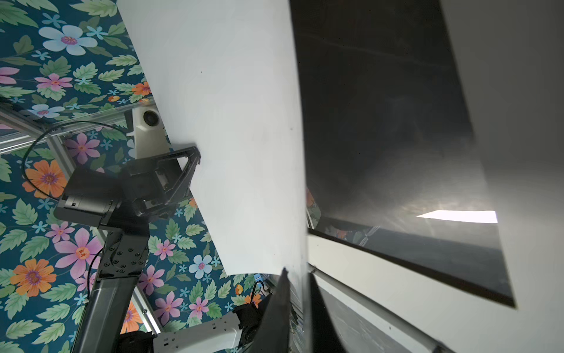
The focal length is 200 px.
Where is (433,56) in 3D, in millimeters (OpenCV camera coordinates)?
(60, -47, 86)

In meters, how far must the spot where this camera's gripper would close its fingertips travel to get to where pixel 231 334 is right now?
0.559

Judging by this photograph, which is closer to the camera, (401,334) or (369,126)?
(369,126)

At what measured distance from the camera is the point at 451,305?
12.3 cm

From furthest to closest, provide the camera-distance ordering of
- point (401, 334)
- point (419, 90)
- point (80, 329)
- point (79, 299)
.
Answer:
point (79, 299) > point (80, 329) > point (401, 334) > point (419, 90)

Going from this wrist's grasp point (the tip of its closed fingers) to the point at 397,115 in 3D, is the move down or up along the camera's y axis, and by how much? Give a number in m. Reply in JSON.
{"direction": "up", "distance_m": 0.079}

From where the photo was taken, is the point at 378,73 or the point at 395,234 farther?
the point at 395,234

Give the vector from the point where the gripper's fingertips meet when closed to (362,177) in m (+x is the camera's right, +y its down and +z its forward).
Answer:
(0.052, -0.046, 0.054)

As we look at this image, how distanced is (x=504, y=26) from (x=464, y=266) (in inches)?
4.38

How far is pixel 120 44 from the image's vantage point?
1.653 ft

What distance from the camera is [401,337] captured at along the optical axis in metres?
0.159

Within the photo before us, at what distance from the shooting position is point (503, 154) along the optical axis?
0.080m

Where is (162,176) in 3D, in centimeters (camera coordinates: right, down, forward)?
(-17.0, 0.7, 25.3)

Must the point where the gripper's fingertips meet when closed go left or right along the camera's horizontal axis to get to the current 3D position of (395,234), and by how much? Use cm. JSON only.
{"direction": "right", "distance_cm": 7.5}

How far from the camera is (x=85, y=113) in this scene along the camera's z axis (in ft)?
2.230

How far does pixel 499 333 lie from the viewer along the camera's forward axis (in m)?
0.106

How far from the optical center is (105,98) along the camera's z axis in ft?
2.166

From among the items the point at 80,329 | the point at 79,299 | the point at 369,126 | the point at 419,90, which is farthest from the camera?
the point at 79,299

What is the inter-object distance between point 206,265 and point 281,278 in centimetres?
89.8

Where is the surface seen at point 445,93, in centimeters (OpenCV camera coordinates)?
(6.7, -3.2, 8.7)

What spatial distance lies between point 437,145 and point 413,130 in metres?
0.013

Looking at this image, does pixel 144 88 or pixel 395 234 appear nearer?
pixel 395 234

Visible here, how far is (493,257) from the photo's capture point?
0.323ft

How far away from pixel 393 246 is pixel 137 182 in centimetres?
29.2

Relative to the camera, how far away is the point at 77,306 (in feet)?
2.137

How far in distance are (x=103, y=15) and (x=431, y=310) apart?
0.706 metres
